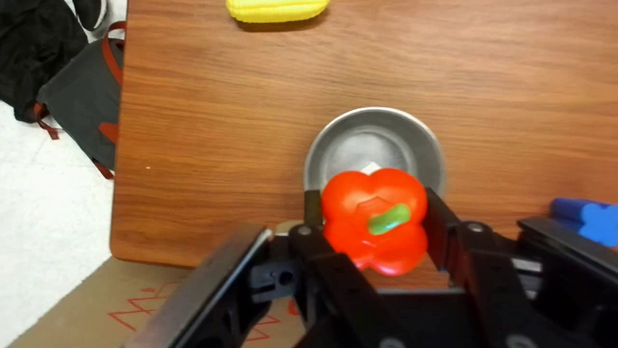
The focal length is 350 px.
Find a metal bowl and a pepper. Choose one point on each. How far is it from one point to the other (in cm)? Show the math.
Metal bowl: at (321, 149), depth ≈ 31.9 cm
Pepper: at (352, 241), depth ≈ 14.9 cm
Offset across the image ≈ 5.1 cm
Depth offset = 31.9 - 14.9 = 17.0 cm
Straight-line distance = √(offset across the image² + depth offset²) = √(5.1² + 17.0²) = 17.7 cm
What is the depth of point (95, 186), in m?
1.124
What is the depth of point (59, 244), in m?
1.140
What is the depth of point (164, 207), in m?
0.367
